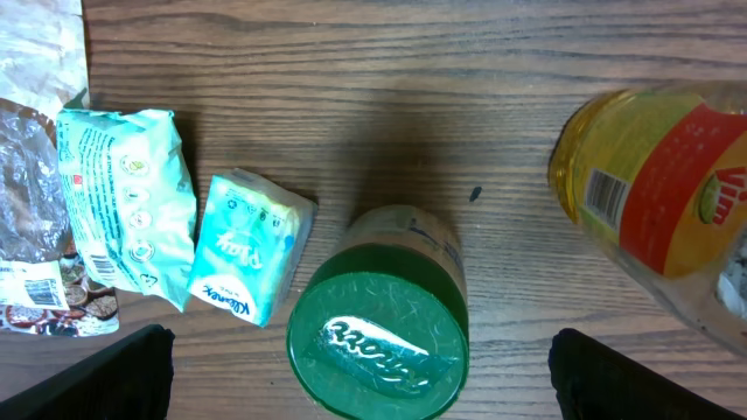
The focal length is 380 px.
Which is farther from the gripper's fingertips, the pale teal packet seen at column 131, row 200 or the bottle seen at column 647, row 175? Answer in JSON.
Answer: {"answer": "pale teal packet"}
I'm trying to figure out the layout here. Is the pale teal packet on the left or the right of the green-lidded jar in the photo? Answer in JSON.
Answer: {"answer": "left"}
i need to know: does the pale teal packet go farther from the camera or closer to the camera when it's moved to the green-lidded jar? Answer in JSON.
Answer: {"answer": "closer"}
If the green-lidded jar is your reference, is the bottle up or down in this image? Answer in JSON.
Answer: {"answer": "up"}
